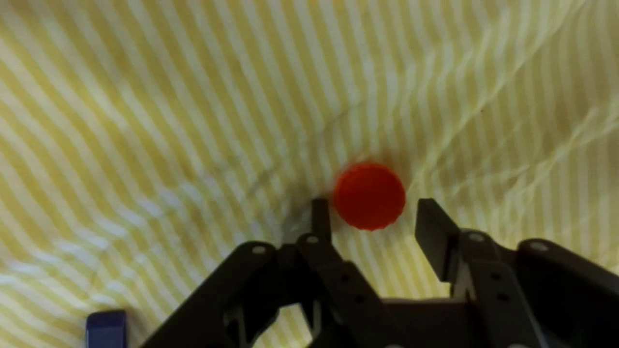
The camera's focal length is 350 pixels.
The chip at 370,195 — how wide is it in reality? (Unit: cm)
3.3 cm
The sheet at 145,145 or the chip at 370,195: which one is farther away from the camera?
the chip
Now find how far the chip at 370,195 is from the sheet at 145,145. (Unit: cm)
9.3 cm
